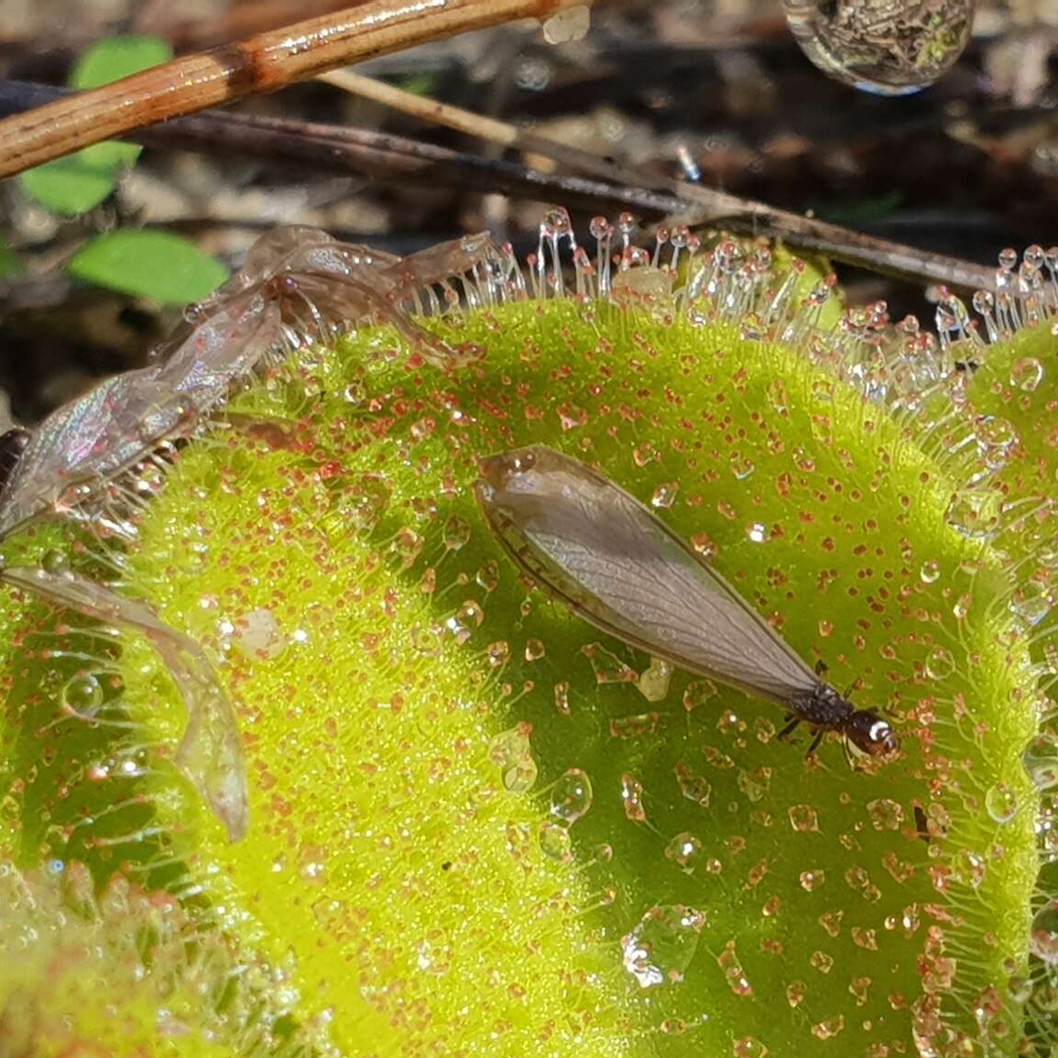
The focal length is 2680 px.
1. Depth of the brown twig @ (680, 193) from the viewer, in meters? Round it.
It's roughly 0.07m from the lens.
